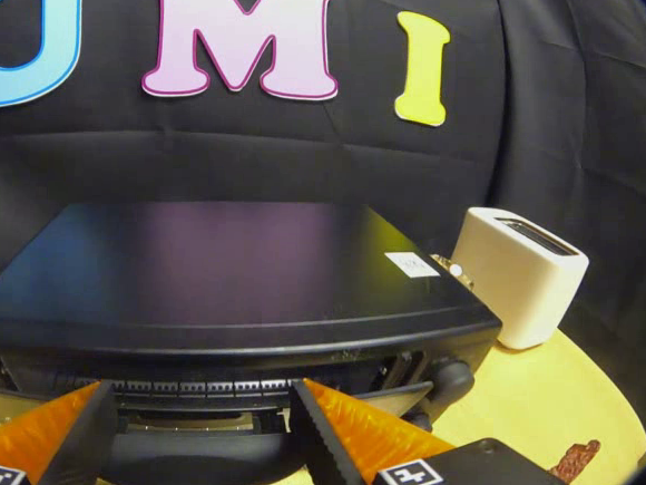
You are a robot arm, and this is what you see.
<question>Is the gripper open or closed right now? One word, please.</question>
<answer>Open</answer>
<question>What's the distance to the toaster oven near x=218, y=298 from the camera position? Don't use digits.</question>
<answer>Seven inches</answer>
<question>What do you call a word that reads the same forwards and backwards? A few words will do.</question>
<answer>A palindrome</answer>
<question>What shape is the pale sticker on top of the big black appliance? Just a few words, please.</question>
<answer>Roughly a four-sided rectangle</answer>
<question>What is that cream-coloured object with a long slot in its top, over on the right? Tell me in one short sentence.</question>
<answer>It looks like a slot toaster.</answer>
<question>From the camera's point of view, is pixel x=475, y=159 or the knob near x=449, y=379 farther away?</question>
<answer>Pixel x=475, y=159</answer>
